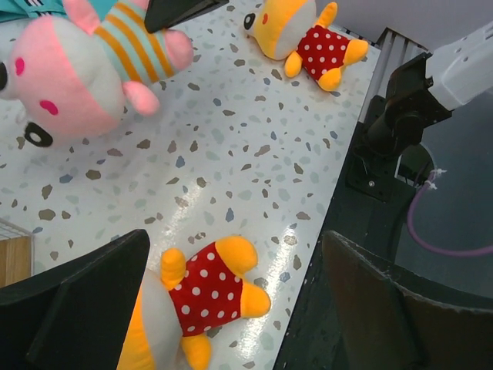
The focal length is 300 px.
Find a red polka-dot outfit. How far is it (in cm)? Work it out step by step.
Location: (206, 298)
Opposite edges: (192, 257), (220, 325)
Apparent span = sqrt((220 - 192)^2 + (325 - 257)^2) = 74 px
Actual span ≈ 7.5 cm
Distance from the camera = focal length * actual span / apparent span = 300 * 7.5 / 74 = 30.4 cm
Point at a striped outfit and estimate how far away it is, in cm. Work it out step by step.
Location: (135, 52)
Opposite edges: (110, 59), (152, 33)
Apparent span = sqrt((152 - 110)^2 + (59 - 33)^2) = 49 px
Actual span ≈ 5.0 cm
Distance from the camera = focal length * actual span / apparent span = 300 * 5.0 / 49 = 30.6 cm
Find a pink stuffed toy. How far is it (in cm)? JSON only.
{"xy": [74, 72], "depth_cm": 26.7}
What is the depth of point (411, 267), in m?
0.42
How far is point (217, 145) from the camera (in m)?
0.44
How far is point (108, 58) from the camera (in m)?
0.29
